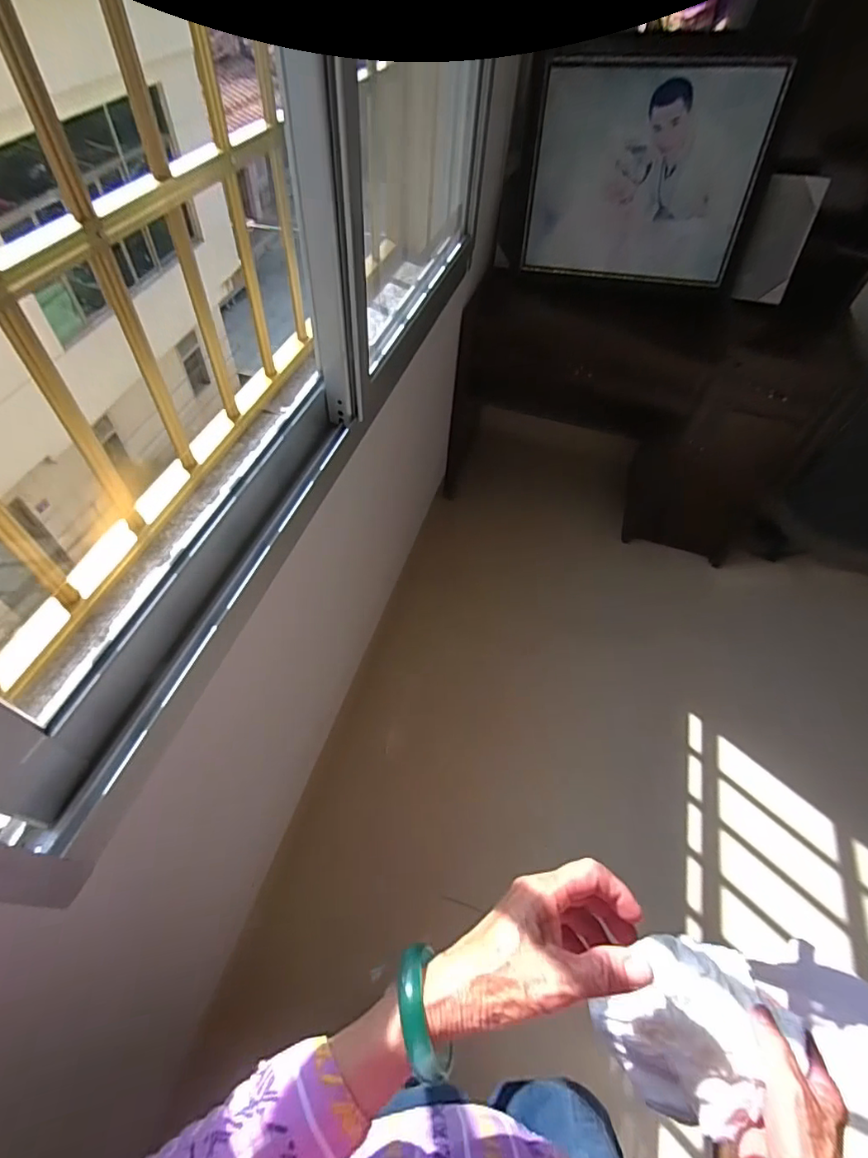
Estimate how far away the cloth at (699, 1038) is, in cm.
40.7
